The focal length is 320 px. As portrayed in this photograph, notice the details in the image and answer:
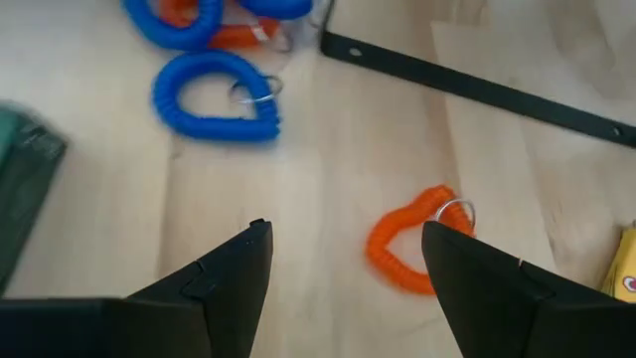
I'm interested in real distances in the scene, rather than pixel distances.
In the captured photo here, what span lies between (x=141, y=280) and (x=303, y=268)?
0.061 m

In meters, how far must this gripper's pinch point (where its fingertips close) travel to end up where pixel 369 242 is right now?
0.033

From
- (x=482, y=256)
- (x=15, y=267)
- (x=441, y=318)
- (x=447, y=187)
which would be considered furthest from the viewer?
(x=447, y=187)

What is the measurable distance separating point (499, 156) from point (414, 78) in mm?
62

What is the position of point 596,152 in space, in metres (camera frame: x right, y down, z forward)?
(0.161, -0.017, 0.185)

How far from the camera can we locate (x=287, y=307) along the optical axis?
127mm

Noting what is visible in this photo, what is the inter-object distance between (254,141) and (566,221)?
0.540ft

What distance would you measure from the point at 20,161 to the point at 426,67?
0.184 m

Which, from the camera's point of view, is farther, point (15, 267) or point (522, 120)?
point (522, 120)

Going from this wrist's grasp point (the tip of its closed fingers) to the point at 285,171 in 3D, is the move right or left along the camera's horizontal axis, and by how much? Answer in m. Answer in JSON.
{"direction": "left", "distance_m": 0.026}

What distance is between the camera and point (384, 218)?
0.145 metres

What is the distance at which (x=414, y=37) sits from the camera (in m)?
0.184

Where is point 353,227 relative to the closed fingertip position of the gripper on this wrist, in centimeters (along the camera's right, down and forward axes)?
(0.4, 0.1, 3.3)

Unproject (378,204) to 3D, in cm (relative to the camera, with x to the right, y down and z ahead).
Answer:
(2.6, 1.0, 14.8)

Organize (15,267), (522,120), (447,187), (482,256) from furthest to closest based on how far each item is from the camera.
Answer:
(522,120) > (447,187) > (15,267) > (482,256)

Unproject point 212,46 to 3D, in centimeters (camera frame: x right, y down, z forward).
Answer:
(-5.0, -6.3, 14.8)

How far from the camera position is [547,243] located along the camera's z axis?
16.1cm

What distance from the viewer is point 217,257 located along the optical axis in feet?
0.254

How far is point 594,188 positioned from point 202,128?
0.208 m

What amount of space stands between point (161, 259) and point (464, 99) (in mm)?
169

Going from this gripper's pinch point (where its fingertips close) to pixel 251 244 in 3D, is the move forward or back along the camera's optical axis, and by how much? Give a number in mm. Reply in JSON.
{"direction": "back", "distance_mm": 24}

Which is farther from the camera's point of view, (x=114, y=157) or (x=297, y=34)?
(x=297, y=34)

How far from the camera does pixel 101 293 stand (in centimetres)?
11.6

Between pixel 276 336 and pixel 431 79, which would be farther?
pixel 431 79

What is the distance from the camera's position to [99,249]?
0.120m

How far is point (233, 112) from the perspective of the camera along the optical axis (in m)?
0.146

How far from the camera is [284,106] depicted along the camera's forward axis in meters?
0.153
